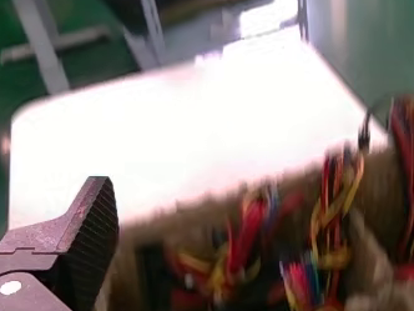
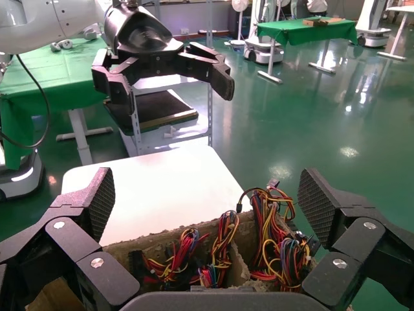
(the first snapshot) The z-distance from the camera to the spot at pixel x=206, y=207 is 40 cm.
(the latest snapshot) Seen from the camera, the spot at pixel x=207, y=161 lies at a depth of 109 cm.
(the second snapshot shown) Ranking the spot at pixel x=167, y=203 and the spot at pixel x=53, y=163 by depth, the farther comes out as the spot at pixel x=53, y=163.
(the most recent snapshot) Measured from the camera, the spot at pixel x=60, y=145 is 236 cm away.
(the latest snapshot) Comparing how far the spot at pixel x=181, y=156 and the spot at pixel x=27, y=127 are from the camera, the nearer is the spot at pixel x=181, y=156.
